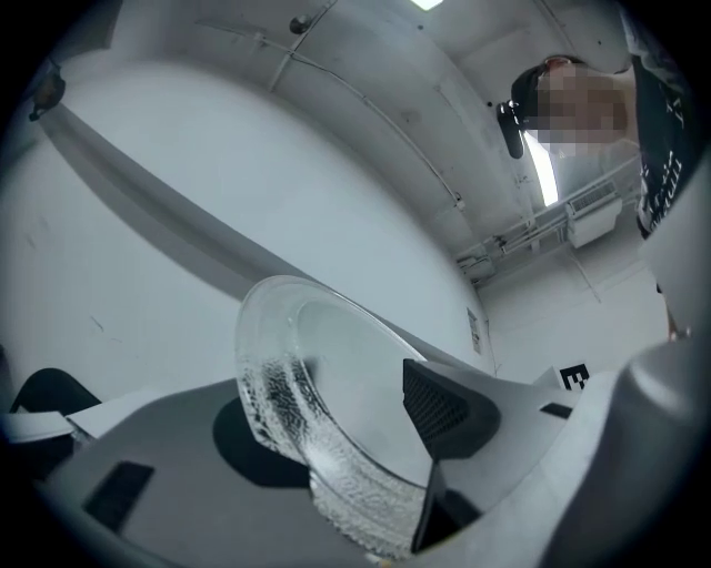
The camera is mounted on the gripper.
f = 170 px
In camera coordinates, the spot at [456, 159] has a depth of 1.47 m.
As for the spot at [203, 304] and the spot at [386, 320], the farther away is the spot at [386, 320].
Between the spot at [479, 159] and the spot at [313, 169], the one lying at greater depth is the spot at [479, 159].
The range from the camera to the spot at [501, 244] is 2.03 m.
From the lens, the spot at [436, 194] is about 1.68 m away.
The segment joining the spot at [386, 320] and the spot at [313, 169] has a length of 0.95 m.
